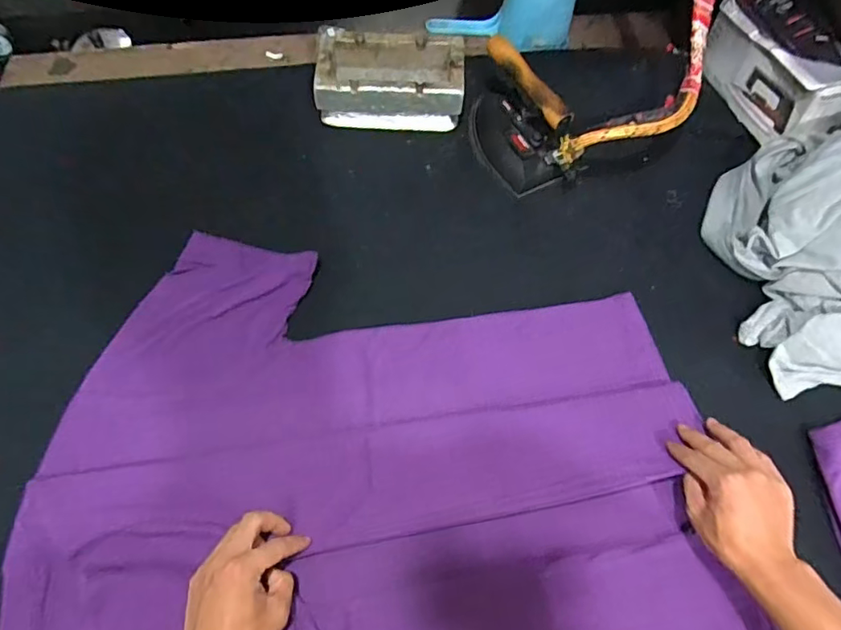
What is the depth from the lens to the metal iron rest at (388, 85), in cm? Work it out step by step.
Edges: (313, 75), (464, 85)
Physical size across the line of sight ≈ 23.4 cm
Apparent size = √((464 - 313)² + (85 - 75)²) = 151 px
Focal length ≈ 550 px
Distance = focal length · physical size / apparent size = 550 · 23.4 / 151 = 85.2 cm
